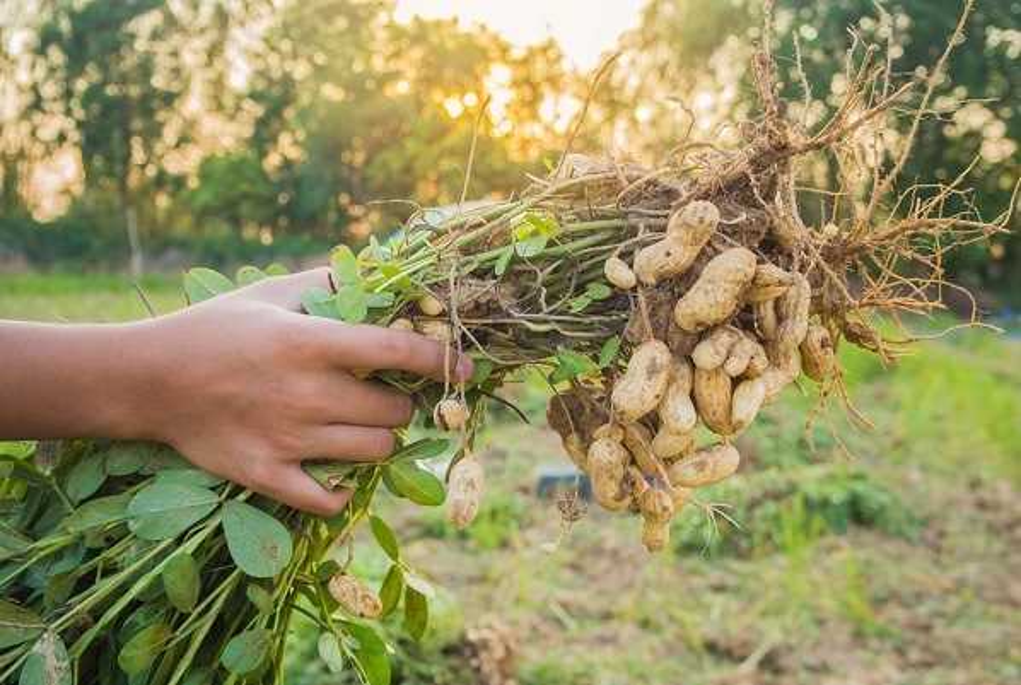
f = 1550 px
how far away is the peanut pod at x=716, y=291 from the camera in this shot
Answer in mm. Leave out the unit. 583
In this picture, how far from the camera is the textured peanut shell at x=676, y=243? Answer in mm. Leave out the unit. 590
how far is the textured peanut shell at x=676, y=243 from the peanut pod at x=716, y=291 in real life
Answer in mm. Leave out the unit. 24
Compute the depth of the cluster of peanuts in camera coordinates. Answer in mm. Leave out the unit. 601
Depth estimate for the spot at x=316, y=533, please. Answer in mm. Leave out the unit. 674
